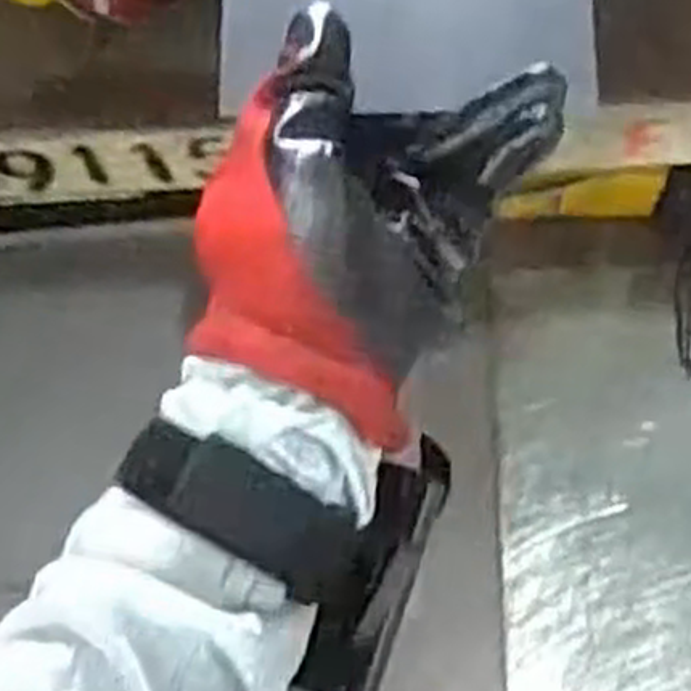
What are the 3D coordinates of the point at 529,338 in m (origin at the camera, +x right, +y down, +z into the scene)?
(0.084, -0.004, 0.577)

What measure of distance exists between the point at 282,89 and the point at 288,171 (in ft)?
0.119

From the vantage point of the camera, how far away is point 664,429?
0.555 meters

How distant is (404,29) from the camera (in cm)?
41.1

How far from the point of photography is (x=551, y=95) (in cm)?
37.7

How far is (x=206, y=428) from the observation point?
1.079ft

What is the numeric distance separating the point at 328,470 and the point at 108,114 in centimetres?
22.0

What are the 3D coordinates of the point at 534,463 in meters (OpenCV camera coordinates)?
(0.083, 0.051, 0.557)

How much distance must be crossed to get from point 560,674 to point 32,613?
266 millimetres

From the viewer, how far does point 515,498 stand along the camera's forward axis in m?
0.554

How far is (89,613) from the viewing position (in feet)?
1.068

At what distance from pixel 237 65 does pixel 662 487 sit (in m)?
0.272

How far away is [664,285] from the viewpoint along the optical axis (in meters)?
0.574

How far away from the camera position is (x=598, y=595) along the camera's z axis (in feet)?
1.768

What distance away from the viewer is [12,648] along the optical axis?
33.0cm

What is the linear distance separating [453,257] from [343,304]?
6.9cm

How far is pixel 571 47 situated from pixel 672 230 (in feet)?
0.667

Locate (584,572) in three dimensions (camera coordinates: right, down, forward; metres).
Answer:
(0.101, 0.095, 0.543)
